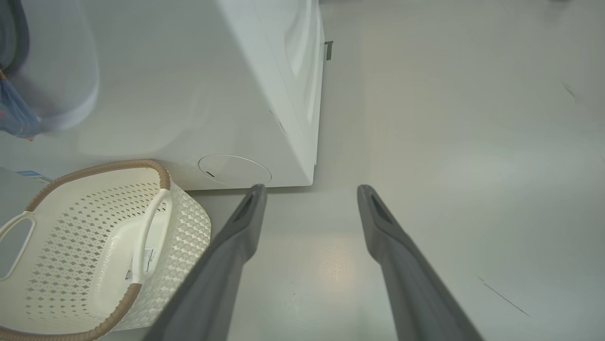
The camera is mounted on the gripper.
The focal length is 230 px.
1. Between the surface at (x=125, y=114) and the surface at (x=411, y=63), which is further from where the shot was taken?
The surface at (x=411, y=63).
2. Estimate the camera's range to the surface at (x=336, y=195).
Roughly 394 mm.
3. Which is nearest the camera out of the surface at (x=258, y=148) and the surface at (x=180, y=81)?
The surface at (x=180, y=81).
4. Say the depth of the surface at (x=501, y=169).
Roughly 346 mm.
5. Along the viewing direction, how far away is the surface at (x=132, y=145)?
Roughly 306 mm.
